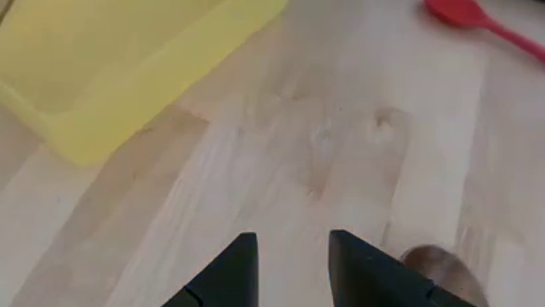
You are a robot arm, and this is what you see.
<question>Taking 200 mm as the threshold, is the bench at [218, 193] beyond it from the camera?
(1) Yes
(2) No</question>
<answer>1</answer>
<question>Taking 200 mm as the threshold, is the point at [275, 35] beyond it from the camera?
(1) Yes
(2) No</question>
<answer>1</answer>
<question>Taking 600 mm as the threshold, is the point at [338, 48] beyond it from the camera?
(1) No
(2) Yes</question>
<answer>1</answer>
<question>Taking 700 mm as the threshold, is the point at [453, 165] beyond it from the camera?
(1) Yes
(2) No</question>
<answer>2</answer>
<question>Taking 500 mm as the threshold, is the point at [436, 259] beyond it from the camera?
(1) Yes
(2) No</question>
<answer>2</answer>
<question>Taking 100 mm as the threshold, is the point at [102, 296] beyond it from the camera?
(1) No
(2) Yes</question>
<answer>2</answer>
